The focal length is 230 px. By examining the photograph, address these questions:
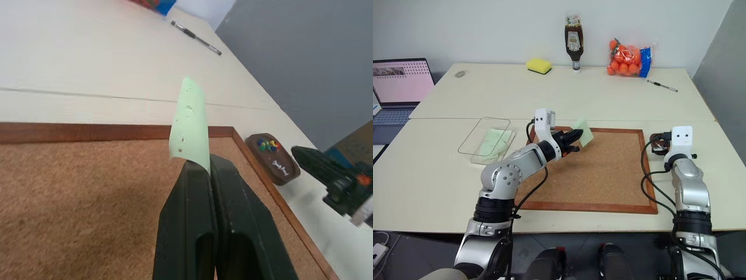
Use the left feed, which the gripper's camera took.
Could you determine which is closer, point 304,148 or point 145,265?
point 145,265

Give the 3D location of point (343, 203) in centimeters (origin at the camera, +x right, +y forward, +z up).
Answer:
(17.9, 25.7, -6.8)

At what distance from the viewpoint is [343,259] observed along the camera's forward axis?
293 millimetres

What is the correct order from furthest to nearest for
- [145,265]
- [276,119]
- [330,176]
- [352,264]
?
[276,119] → [352,264] → [330,176] → [145,265]

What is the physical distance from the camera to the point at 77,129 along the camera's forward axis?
0.615 ft

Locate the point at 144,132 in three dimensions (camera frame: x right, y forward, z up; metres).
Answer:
(-0.040, 0.230, 0.011)

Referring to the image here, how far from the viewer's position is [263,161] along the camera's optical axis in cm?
33.5

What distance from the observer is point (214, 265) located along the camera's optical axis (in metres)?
0.064

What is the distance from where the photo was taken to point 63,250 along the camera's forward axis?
0.429 feet

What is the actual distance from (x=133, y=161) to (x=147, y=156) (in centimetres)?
1.7

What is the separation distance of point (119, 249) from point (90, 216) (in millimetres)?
29

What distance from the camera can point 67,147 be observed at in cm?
17.4

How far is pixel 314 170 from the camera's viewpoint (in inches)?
11.45

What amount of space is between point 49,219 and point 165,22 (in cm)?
52.0

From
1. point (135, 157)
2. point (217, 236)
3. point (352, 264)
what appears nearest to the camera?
point (217, 236)

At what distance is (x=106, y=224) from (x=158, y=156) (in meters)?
0.085

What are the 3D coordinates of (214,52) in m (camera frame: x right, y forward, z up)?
(0.075, 0.589, 0.236)

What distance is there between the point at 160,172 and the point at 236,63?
1.708 ft

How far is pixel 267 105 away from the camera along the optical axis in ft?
1.824

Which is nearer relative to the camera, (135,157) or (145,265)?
(145,265)

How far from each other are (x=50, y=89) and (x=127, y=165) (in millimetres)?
108

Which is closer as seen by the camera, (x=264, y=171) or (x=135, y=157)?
(x=135, y=157)

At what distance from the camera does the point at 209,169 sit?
0.083 meters
